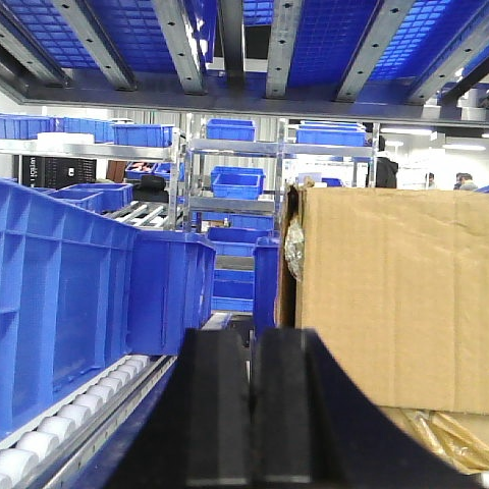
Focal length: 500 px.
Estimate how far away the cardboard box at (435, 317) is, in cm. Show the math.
Actual size ≈ 15.6 cm
Edges: (435, 409), (437, 190)
Size in pixels = sqrt((437 - 435)^2 + (409 - 190)^2) = 219 px
Depth = focal length * actual size / size in pixels = 500 * 15.6 / 219 = 35.6 cm
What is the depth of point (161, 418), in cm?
8.1
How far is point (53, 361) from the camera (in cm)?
39.0
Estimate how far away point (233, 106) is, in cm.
106.9
